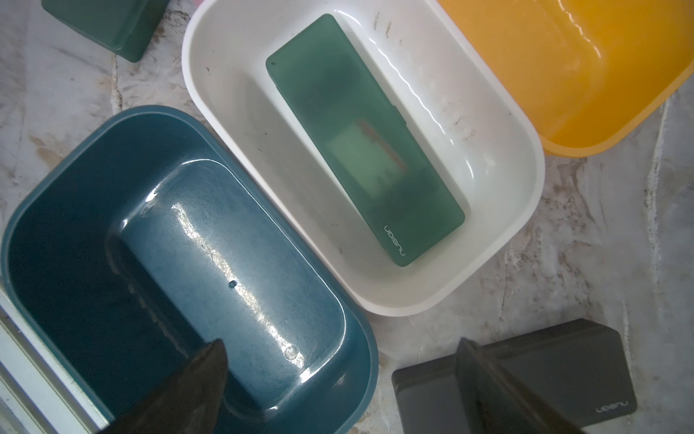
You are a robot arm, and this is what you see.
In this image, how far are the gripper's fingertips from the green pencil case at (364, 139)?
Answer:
Approx. 15.6 cm.
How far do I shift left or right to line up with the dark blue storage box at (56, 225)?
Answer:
Left: 20.7 cm.
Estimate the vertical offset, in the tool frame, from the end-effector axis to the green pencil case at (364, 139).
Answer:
Up: 5.0 cm.
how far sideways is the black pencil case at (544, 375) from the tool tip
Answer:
Right: 16.9 cm.
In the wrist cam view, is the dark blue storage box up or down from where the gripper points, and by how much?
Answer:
Up: 0.3 cm.
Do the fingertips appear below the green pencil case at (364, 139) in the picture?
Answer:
Yes.
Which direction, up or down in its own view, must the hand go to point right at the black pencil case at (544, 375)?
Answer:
Down.
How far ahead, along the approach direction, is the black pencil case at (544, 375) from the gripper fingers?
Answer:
Approx. 6.5 cm.
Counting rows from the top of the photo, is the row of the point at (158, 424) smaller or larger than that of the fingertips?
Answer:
Larger.
